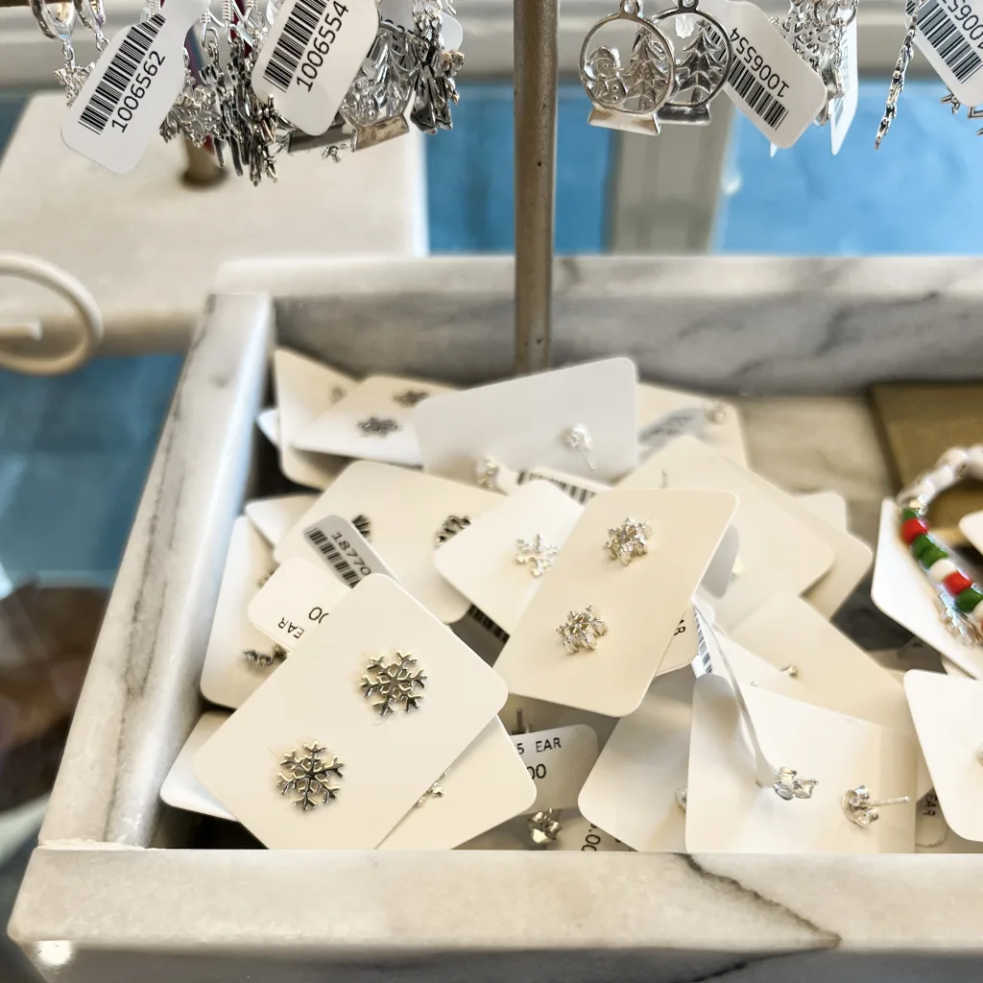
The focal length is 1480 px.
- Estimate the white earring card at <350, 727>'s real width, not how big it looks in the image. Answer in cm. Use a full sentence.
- The width of the white earring card at <350, 727> is 3.4 cm.
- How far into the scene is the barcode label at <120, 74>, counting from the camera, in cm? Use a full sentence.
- Judging by eye, the barcode label at <120, 74> is 24.1 cm from the camera.
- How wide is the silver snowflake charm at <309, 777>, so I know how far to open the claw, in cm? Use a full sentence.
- The span of the silver snowflake charm at <309, 777> from edge to edge is 1.0 cm.
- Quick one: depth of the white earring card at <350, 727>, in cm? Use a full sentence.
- In camera coordinates, the white earring card at <350, 727> has a depth of 25.1 cm.
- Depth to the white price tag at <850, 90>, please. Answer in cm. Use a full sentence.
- The distance from the camera to the white price tag at <850, 90> is 25.5 cm.
